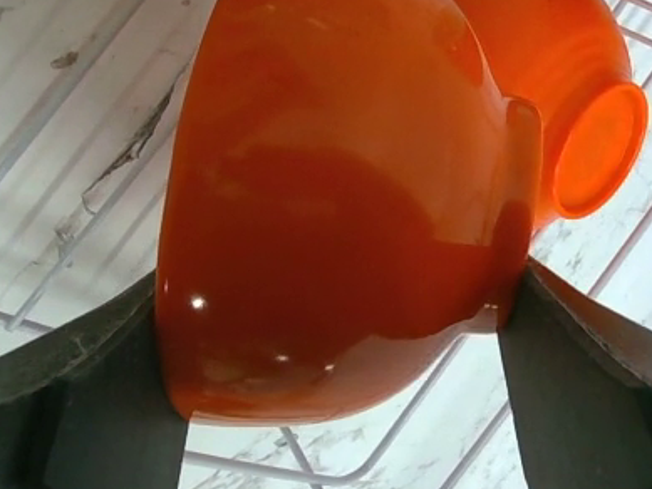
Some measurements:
Can you tell me the distance from the gripper's fingers to the outer orange bowl at (347,228)? Approximately 50 millimetres.
